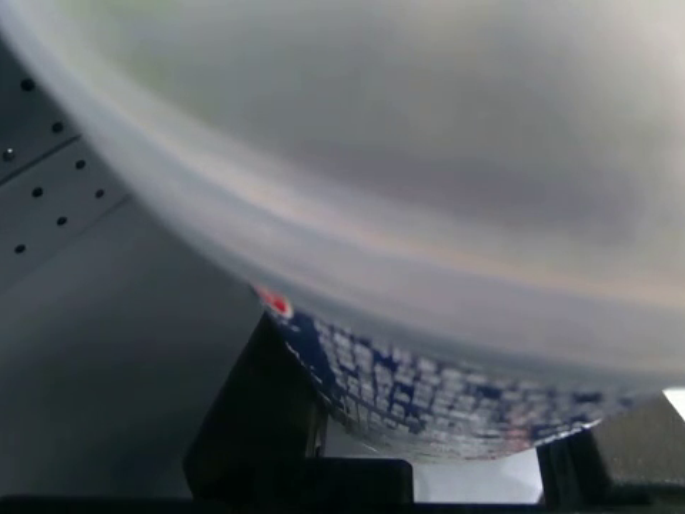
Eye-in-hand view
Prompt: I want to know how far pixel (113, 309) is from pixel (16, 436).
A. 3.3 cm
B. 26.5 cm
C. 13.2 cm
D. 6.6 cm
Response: D

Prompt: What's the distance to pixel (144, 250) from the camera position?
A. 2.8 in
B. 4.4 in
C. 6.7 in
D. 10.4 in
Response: D

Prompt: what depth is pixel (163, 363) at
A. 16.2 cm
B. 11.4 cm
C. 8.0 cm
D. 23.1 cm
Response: D

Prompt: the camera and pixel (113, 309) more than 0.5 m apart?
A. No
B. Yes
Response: A

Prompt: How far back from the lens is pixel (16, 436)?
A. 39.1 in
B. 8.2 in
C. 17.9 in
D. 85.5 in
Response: B

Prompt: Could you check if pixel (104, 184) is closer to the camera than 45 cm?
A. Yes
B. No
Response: A

